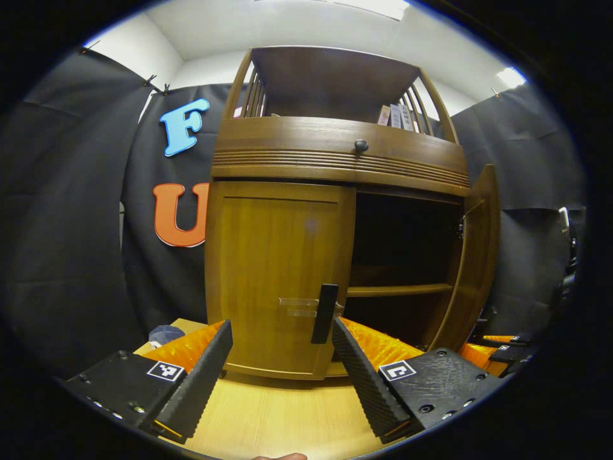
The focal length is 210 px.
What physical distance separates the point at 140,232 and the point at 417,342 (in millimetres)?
1073

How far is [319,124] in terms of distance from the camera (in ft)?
1.105

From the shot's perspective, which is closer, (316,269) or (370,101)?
(316,269)

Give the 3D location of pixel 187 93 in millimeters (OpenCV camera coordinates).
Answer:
(-560, -767, 652)

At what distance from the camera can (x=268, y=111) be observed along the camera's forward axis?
0.710 m

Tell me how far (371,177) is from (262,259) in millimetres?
256

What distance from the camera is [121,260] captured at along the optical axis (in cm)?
55.2

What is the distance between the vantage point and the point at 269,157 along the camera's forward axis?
0.332m

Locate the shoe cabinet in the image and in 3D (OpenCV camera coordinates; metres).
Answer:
(341,153), at (0.065, -0.155, 0.340)

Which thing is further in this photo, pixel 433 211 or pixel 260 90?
pixel 260 90

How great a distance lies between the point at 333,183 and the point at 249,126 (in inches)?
7.92

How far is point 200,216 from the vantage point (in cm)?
71.5

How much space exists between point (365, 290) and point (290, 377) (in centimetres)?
31.7

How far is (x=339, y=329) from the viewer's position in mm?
130

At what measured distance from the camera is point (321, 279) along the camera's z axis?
36.2cm

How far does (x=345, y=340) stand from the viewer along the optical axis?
115mm

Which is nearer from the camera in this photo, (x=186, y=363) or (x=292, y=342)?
(x=186, y=363)

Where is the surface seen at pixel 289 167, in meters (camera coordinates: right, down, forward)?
(-0.028, -0.122, 0.332)
